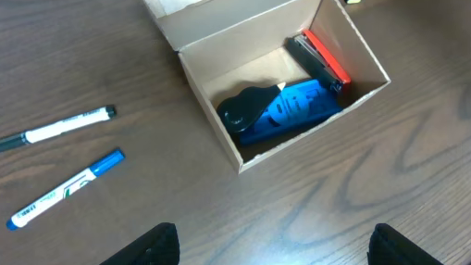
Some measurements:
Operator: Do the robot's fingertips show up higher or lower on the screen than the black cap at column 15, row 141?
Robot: Lower.
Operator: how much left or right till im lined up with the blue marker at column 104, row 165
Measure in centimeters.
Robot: Left 19.9 cm.
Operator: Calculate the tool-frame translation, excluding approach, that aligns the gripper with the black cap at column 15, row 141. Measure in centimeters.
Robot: Left 30.1 cm, then down 9.1 cm.
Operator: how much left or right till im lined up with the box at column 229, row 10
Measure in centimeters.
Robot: Left 5.1 cm.
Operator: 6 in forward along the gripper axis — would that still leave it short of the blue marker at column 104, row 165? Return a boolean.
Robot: True
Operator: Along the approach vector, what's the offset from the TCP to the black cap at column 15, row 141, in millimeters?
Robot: 238 mm.
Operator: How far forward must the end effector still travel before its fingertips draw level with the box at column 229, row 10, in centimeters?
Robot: 31.8 cm.
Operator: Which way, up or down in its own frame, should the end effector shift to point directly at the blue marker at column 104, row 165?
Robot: Down.
